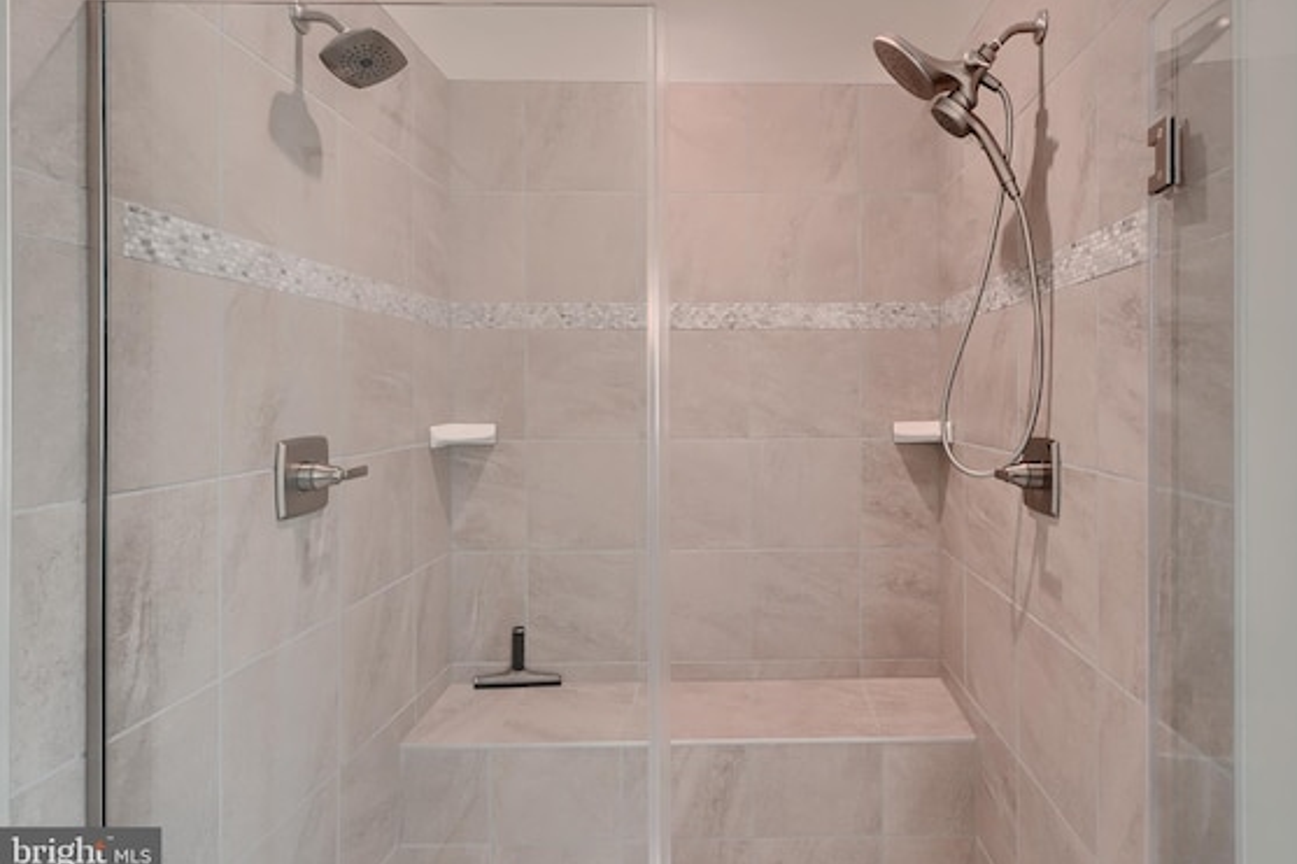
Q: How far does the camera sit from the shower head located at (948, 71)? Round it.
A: 2.13 metres.
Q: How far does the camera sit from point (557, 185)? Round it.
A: 1.55 metres.
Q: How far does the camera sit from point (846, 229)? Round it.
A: 2.99 metres.
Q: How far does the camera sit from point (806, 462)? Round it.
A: 2.98 metres.
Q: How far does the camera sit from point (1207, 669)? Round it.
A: 1.09 metres.
